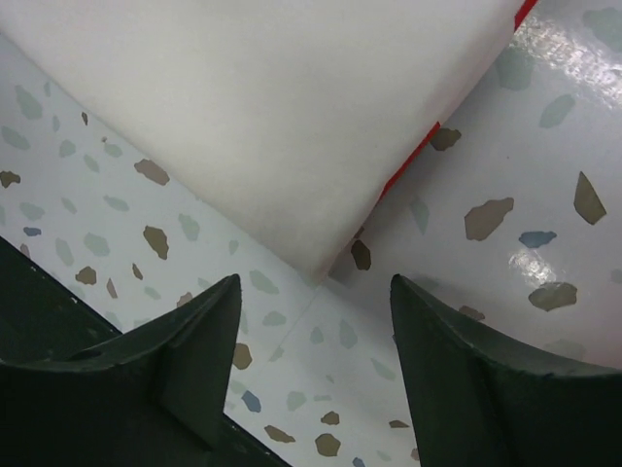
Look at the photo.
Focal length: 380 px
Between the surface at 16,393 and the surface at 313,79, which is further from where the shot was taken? The surface at 313,79
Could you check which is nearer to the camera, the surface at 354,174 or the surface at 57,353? The surface at 354,174
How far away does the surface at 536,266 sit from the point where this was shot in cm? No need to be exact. 14 cm
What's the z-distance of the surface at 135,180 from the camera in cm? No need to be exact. 19 cm
